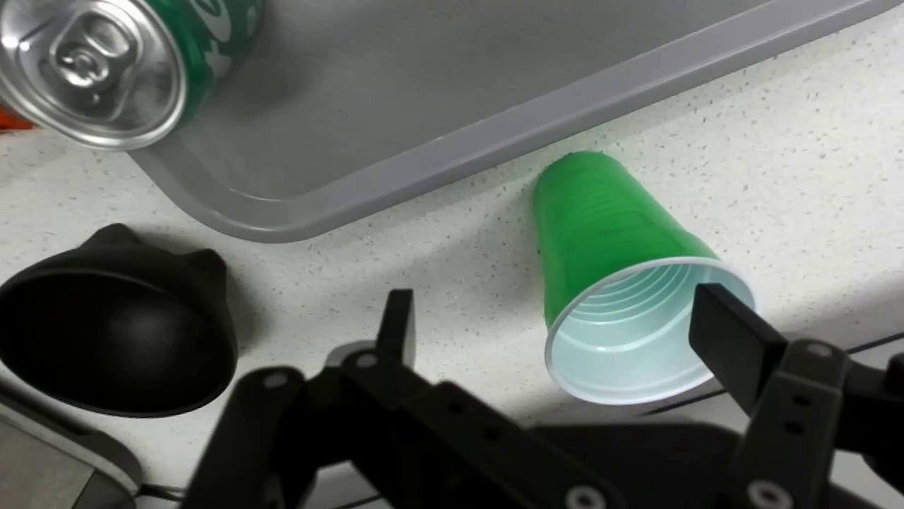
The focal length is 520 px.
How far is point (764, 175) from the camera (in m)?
0.317
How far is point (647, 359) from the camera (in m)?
0.261
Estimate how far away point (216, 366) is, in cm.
31.2
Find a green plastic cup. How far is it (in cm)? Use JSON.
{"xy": [626, 264], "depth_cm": 20.1}
